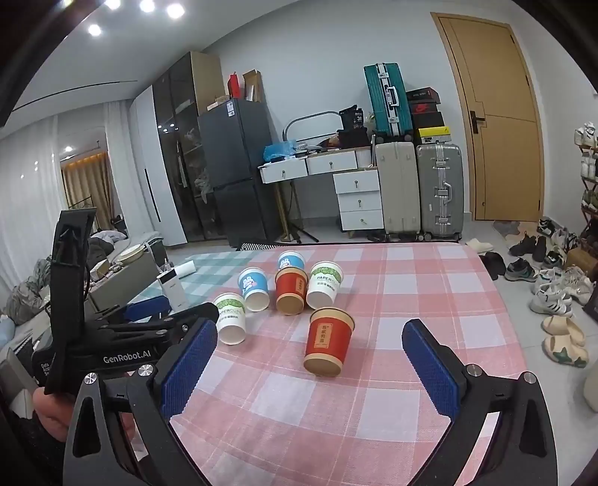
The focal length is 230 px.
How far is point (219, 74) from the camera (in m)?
2.02
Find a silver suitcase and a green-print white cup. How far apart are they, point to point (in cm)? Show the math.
Silver suitcase: pixel (439, 161), depth ≈ 133.2 cm
Green-print white cup: pixel (327, 274), depth ≈ 43.3 cm
Difference across the image ≈ 114.4 cm
Depth difference = 133.2 − 43.3 = 89.9 cm
Straight-line distance = √(difference across the image² + depth difference²) = √(114.4² + 89.9²) = 145.5 cm
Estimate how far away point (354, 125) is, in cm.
150.0
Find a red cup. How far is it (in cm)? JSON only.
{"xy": [331, 324], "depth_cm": 29.8}
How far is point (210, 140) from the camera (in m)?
1.85
